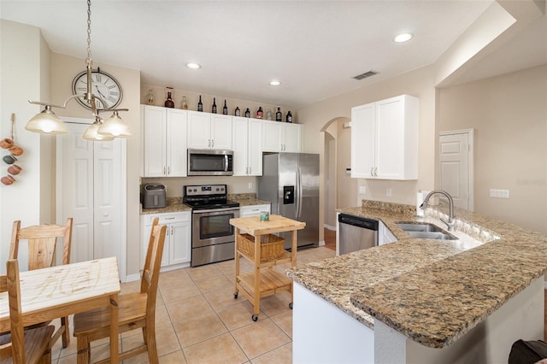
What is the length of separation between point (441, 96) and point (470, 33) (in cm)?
221

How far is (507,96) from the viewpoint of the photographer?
3.39 metres

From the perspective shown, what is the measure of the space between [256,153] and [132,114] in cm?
203

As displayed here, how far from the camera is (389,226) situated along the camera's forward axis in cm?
253

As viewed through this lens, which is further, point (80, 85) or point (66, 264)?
point (80, 85)

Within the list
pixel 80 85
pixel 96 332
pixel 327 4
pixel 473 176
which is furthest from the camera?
pixel 473 176

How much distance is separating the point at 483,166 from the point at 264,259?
344 centimetres

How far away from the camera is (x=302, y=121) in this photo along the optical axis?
16.8ft

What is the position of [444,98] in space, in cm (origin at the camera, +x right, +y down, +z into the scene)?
(277, -135, 416)

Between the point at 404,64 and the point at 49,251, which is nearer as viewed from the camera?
the point at 49,251

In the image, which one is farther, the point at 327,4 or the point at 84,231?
the point at 84,231

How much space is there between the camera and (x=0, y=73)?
2.22 m

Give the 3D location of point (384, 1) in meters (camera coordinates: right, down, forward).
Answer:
(0.82, -1.34, 1.90)

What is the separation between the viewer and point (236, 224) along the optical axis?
2709 millimetres

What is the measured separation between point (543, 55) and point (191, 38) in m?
3.83

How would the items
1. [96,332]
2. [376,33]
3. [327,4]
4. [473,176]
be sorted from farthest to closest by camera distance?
[473,176]
[376,33]
[327,4]
[96,332]

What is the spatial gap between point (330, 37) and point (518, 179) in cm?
308

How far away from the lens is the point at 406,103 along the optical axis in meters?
2.98

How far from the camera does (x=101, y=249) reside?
3.16 m

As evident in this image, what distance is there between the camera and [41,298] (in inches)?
54.3

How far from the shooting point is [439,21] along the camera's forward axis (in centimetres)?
215

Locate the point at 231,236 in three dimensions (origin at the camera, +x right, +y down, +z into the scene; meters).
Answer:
(-0.67, 0.86, 4.04)

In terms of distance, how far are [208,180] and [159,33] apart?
247 centimetres
